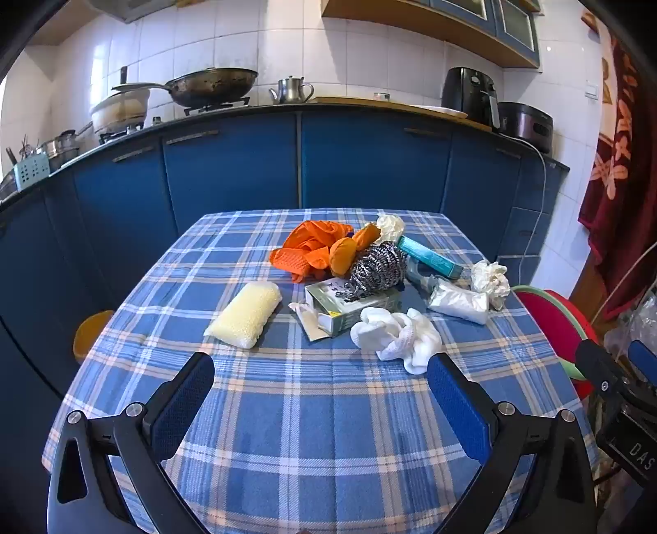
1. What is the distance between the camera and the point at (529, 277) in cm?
104.3 cm
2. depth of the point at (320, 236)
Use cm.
27.2 cm
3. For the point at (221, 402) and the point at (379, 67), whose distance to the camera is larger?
The point at (379, 67)
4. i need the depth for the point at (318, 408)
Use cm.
17.6 cm
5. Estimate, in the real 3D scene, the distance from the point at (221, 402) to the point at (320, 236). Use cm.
19.1 cm
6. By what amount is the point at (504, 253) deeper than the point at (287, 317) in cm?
66.4 cm
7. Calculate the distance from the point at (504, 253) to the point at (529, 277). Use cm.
34.6 cm
